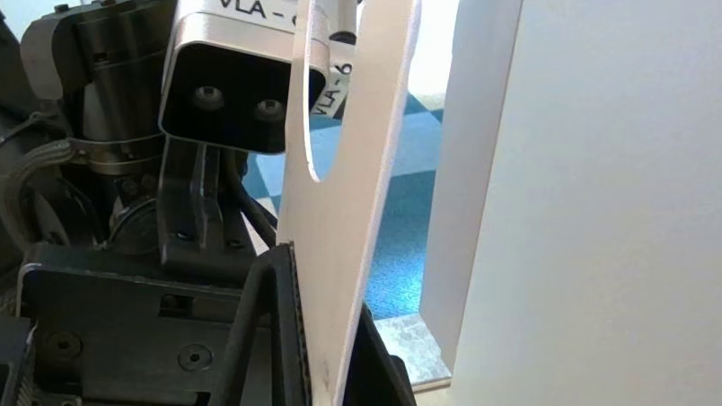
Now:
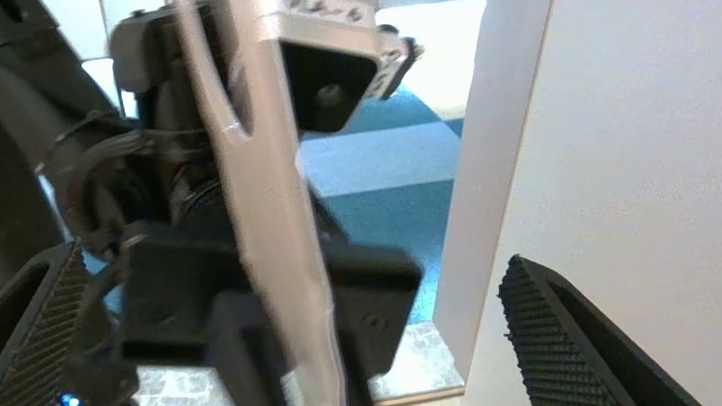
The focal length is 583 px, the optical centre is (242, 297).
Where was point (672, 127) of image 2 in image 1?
[637, 119]
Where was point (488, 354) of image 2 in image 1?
[471, 346]
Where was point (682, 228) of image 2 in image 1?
[647, 221]
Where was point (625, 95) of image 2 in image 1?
[593, 87]
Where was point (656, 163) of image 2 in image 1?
[623, 156]
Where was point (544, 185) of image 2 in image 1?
[520, 178]
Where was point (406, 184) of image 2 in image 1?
[391, 177]
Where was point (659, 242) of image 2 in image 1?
[627, 235]
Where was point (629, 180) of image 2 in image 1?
[598, 173]
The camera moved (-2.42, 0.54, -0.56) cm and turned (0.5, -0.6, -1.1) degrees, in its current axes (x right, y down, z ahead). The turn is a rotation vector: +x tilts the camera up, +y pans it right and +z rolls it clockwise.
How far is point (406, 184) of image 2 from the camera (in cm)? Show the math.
In image 1: (391, 177)
Lens distortion: small
Without the rotation = (391, 177) rotated by (-0.5, 0.6, 1.1) degrees = (399, 185)
Shift in x = 399 − 406 = -7 px, too small to triangulate
Depth by eye ≈ 201.4 cm
